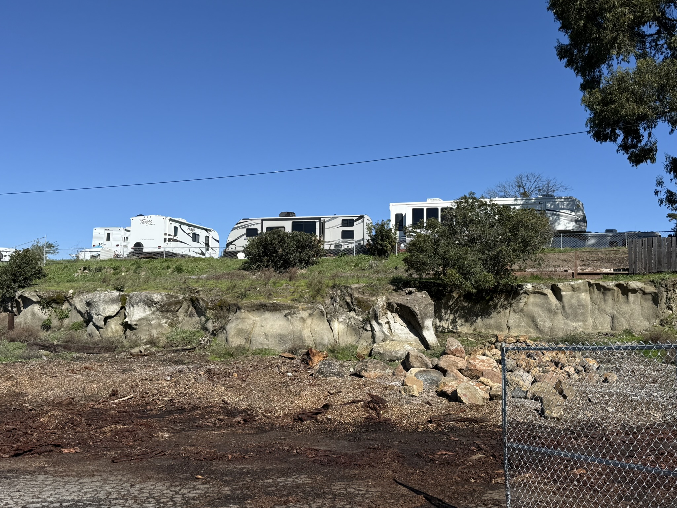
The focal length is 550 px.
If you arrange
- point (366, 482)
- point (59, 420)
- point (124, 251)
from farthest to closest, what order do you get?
point (124, 251) > point (59, 420) > point (366, 482)

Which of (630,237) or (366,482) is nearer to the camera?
(366,482)

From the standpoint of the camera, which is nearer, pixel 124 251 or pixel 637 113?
pixel 637 113

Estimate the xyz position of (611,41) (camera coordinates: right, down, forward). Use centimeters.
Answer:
(1078, -842, 2158)

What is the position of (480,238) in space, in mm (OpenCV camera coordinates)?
(5112, -564, 19594)

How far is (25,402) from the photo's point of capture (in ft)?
39.6

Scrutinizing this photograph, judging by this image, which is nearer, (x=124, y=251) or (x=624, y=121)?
(x=624, y=121)

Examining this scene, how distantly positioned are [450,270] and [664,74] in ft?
36.2

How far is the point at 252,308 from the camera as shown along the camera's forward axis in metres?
18.7

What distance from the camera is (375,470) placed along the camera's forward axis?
7.32 metres

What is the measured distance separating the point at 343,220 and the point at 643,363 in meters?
23.7

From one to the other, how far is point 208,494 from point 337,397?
18.6 ft

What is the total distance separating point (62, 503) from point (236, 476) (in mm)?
2041

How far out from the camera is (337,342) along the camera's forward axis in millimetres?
18703

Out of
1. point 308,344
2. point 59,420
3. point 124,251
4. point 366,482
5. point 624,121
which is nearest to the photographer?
point 366,482

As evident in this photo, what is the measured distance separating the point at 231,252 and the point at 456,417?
72.1ft

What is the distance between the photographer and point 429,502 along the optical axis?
19.9ft

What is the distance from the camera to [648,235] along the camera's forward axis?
2417cm

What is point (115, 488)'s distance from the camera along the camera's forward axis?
21.8 feet

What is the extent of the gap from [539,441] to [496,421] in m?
2.40

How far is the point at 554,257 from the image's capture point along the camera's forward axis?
23.2 m

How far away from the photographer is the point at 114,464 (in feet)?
25.2

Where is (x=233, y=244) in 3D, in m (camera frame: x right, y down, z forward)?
(-6.02, -0.56, 31.20)
